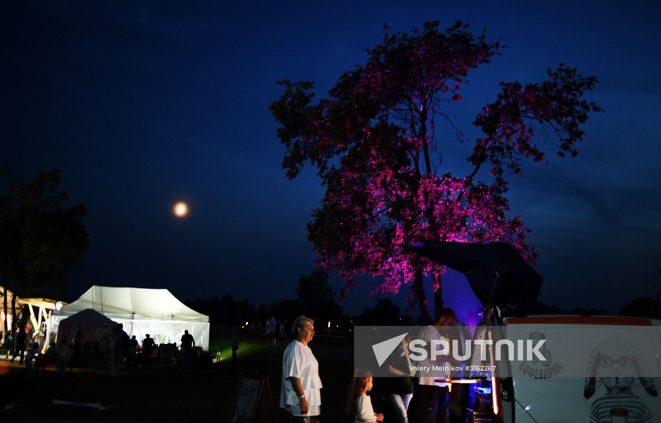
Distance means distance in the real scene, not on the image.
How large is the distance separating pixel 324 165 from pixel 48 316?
2363cm

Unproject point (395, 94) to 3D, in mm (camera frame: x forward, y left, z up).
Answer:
(19094, -1883, 3397)

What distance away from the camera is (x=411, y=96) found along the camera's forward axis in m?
19.3

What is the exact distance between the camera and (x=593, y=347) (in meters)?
7.33

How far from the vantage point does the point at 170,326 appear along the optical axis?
32.3m

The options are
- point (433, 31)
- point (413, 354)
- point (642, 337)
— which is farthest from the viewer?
point (433, 31)

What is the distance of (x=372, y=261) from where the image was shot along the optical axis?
61.8 ft

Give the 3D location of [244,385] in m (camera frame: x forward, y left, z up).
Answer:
(8.99, 1.17, -2.37)

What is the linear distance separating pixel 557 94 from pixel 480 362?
1100 cm

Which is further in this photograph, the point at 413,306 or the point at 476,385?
the point at 413,306

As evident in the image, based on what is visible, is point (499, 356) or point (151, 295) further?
point (151, 295)

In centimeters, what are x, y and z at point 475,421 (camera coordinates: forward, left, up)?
(893, -197, -285)

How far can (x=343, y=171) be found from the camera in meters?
18.7

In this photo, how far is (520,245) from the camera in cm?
1834

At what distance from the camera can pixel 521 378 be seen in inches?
293

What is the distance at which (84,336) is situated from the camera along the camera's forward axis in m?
27.9

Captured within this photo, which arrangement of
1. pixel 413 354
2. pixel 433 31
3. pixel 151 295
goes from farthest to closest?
pixel 151 295 > pixel 433 31 > pixel 413 354

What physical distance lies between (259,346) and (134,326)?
6.86m

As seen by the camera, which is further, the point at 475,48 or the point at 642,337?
the point at 475,48

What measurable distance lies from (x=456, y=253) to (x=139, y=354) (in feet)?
74.3

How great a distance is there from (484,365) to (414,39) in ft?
38.2

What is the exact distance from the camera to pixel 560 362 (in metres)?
7.40

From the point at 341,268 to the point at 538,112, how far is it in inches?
278
